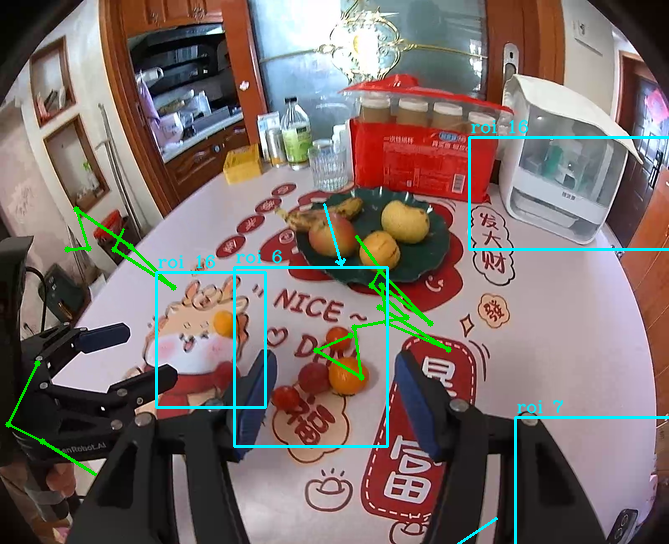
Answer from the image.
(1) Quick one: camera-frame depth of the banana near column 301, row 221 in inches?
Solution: Depth: 15 inches.
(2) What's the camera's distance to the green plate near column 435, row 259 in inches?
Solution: The green plate near column 435, row 259 sits about 13 inches away.
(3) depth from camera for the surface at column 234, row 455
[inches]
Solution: 2 inches or so.
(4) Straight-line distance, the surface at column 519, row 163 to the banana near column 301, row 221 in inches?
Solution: Best guess: 16 inches.
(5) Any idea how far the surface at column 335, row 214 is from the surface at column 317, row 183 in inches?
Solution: It comes to 9 inches.
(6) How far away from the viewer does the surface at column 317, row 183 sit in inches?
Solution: Estimated at 21 inches.
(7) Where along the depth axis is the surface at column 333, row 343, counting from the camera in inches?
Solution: It's roughly 11 inches from the lens.
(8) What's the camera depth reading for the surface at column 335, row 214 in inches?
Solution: Depth: 14 inches.
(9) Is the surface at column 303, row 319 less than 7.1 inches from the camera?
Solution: No.
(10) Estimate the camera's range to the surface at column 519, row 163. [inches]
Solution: 13 inches from the camera.
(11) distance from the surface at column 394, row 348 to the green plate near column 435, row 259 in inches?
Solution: Straight line: 5 inches.
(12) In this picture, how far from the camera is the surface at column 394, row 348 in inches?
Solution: 11 inches from the camera.
